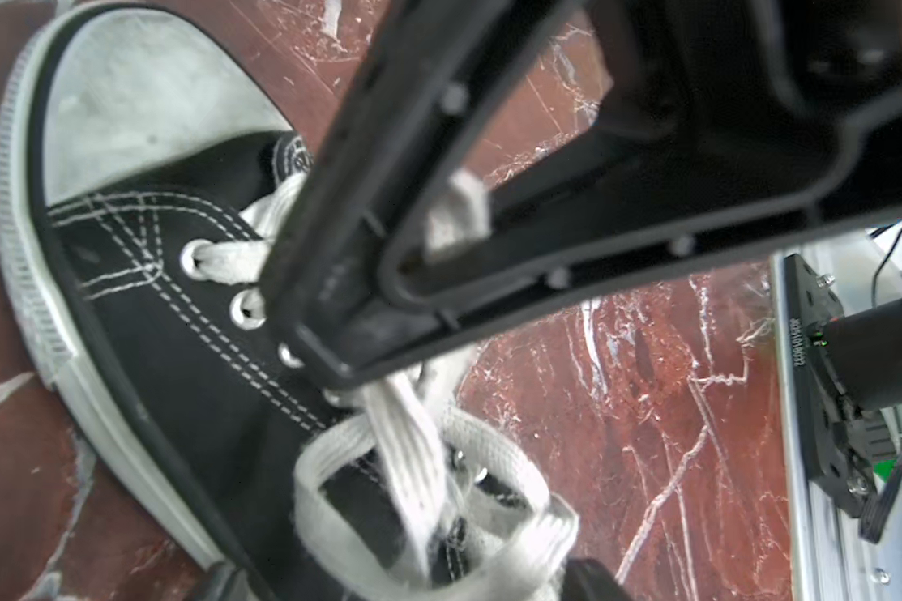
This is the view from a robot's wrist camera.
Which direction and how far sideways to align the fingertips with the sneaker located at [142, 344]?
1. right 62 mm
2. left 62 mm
2

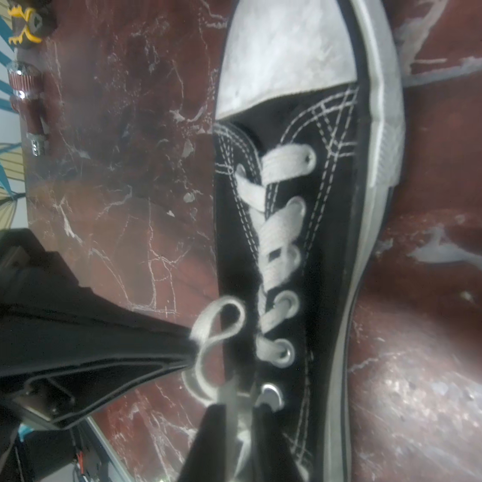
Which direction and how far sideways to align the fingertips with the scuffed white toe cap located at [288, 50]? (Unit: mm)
Right 17 mm.

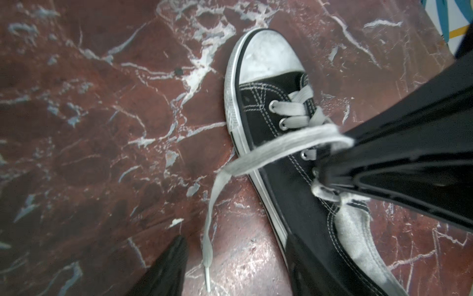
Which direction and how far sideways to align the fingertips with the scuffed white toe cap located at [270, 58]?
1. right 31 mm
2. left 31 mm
1

